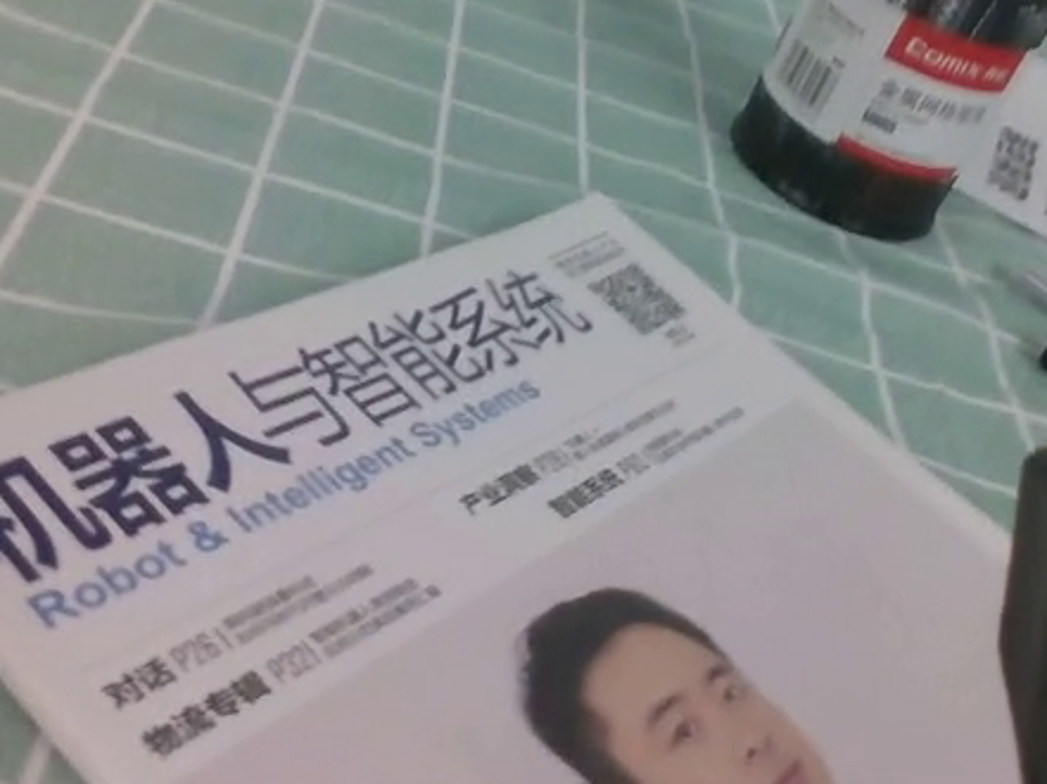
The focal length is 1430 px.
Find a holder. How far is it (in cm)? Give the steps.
Pixel: (900, 48)
Endpoints: (796, 13), (997, 104)
Apparent size = √((997 - 796)² + (104 - 13)²) = 221 px
Real size ≈ 7.5 cm
Depth = focal length · real size / apparent size = 1430 · 7.5 / 221 = 48.5 cm
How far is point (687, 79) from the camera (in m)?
0.567
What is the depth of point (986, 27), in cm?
46.4
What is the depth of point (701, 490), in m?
0.336
